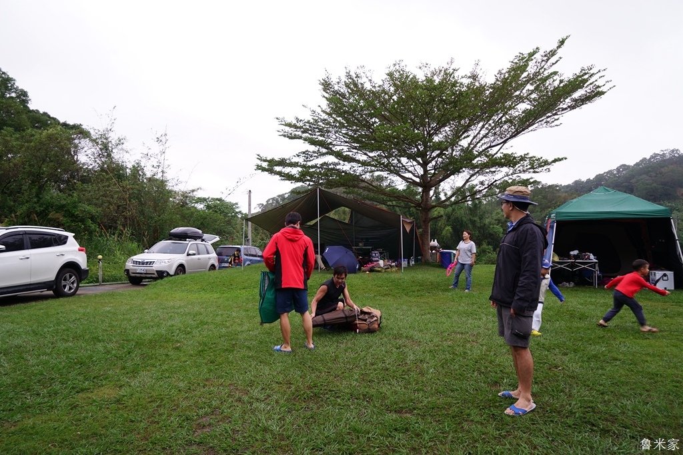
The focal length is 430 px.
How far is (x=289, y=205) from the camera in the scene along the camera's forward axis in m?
15.2

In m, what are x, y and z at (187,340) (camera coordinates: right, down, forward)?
(-1.95, 1.43, 5.39)

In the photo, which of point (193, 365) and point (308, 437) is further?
point (193, 365)

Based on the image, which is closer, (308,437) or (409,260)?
(308,437)

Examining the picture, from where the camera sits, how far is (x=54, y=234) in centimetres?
919

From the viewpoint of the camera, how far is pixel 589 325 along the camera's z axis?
21.1ft

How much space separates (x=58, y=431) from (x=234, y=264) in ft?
51.6

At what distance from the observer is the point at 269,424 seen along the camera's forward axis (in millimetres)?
3109

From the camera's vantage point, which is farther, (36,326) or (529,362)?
(36,326)

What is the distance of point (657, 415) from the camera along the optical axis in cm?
315

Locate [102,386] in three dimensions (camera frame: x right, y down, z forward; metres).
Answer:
(-2.17, 1.44, 3.89)

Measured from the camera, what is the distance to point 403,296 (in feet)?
32.6

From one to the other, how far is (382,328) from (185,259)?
9545 millimetres

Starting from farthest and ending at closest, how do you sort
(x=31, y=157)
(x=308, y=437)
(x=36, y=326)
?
(x=31, y=157) → (x=36, y=326) → (x=308, y=437)

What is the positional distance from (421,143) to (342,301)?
35.3 feet

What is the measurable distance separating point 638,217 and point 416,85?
8.27 metres

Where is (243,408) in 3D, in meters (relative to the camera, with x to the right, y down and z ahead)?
(-0.78, 1.43, 3.39)

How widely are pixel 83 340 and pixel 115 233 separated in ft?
51.2

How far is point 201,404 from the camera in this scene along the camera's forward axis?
11.4 feet

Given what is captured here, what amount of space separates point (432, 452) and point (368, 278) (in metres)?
9.55

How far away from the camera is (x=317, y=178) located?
711 inches

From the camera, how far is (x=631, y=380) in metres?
3.89

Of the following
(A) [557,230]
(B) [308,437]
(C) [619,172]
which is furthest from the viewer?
(C) [619,172]
